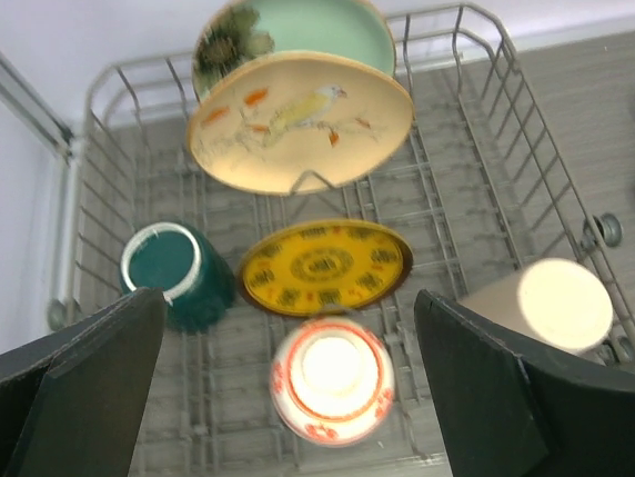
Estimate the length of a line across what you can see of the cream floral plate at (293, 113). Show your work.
Real span: about 19.5 cm
Opposite edges: (188, 129), (413, 115)
Span in the image = sqrt((413 - 188)^2 + (129 - 115)^2) = 225 px
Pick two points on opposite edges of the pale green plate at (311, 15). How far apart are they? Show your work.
Real span: about 16.7 cm
Opposite edges: (197, 46), (384, 21)
Span in the image = sqrt((384 - 197)^2 + (46 - 21)^2) = 189 px
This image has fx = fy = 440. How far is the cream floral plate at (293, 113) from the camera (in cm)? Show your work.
Distance from the camera = focal length * real span / span in the image = 440 * 19.5 / 225 = 38.1 cm
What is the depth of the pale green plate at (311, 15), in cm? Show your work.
Distance from the camera = focal length * real span / span in the image = 440 * 16.7 / 189 = 38.9 cm
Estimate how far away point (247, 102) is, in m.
0.366
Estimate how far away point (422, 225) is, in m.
0.463
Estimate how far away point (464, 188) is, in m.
0.474
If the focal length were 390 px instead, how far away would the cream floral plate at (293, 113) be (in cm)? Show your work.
Distance from the camera = focal length * real span / span in the image = 390 * 19.5 / 225 = 33.8 cm
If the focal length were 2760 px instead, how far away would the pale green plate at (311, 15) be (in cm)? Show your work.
Distance from the camera = focal length * real span / span in the image = 2760 * 16.7 / 189 = 243.9 cm
